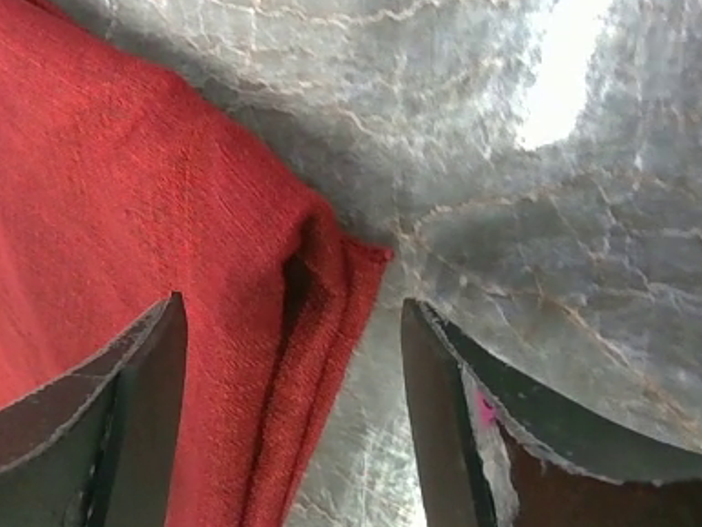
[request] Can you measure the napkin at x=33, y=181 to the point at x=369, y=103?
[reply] 0.132 m
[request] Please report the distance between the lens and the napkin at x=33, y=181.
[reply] 0.226 m
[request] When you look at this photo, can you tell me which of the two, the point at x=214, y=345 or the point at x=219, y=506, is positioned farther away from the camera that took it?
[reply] the point at x=219, y=506
